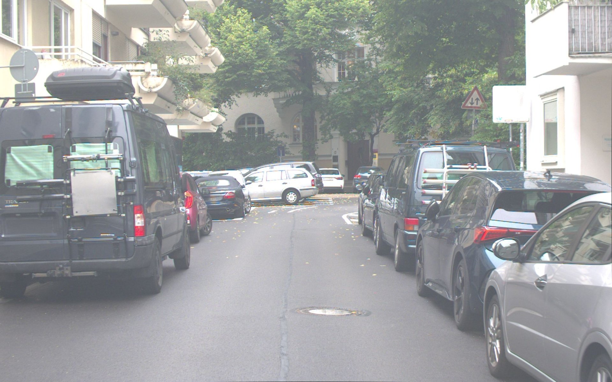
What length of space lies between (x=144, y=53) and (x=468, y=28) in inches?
423

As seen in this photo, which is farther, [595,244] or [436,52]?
[436,52]

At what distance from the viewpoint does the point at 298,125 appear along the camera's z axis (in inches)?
2837

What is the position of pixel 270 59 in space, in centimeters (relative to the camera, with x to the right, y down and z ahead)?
(-178, -666, 5729)

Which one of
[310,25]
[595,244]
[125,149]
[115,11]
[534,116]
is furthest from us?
[310,25]

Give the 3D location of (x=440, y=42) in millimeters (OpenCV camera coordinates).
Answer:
(4230, -4463, 33863)

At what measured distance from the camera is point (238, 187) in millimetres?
32608

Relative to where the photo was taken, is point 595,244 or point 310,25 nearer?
point 595,244

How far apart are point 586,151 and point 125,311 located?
1178 centimetres

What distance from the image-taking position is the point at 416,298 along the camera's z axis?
1312cm

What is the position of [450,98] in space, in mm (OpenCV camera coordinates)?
(7342, -4426, 54863)

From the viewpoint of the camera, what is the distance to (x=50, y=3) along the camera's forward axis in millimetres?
23269

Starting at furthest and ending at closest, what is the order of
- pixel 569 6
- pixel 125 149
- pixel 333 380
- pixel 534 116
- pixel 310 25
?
pixel 310 25
pixel 534 116
pixel 569 6
pixel 125 149
pixel 333 380

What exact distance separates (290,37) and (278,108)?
1329cm

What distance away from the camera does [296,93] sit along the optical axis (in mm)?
71177

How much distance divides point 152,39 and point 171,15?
489 centimetres

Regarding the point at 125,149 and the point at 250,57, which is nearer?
the point at 125,149

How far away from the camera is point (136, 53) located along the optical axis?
34757 mm

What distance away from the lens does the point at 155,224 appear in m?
12.9

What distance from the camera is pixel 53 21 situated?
23637 mm

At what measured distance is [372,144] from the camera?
204ft

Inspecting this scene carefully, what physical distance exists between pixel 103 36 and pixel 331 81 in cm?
3419

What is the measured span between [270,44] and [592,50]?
130 feet
